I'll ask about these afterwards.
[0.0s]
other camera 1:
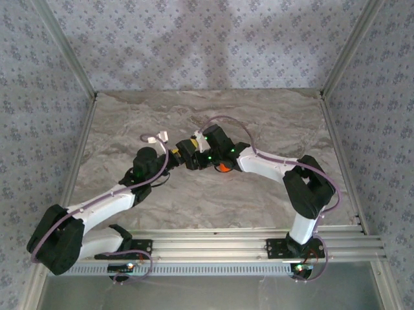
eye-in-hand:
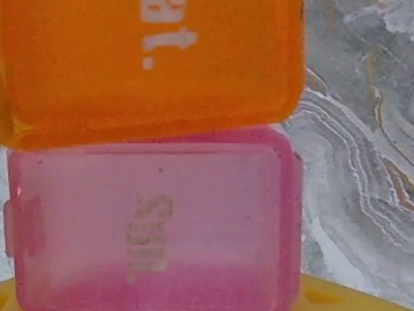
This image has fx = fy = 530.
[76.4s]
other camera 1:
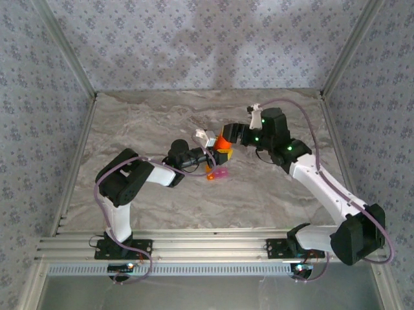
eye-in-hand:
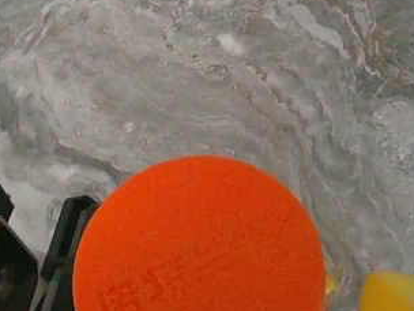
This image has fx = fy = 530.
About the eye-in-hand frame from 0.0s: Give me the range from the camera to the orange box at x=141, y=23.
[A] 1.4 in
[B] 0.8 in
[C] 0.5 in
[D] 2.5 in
D
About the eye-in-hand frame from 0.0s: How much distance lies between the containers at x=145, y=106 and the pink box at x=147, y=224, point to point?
0.7 in
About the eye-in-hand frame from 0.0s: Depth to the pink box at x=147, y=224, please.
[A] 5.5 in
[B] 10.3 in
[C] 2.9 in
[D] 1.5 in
C
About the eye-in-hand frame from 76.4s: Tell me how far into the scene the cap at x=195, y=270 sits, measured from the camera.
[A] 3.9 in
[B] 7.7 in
A
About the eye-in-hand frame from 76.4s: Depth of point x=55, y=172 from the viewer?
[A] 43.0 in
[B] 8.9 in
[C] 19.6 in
C
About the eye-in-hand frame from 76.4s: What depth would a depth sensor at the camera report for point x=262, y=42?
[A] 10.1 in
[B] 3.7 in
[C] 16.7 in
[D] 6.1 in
C
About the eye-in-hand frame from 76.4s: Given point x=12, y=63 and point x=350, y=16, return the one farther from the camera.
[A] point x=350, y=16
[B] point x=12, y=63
B
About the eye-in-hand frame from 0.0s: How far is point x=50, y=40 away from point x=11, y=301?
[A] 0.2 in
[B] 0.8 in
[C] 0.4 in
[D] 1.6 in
D
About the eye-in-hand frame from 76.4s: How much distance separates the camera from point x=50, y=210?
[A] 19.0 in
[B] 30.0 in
A
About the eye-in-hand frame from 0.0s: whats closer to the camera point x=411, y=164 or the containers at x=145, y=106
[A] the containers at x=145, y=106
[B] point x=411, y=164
A
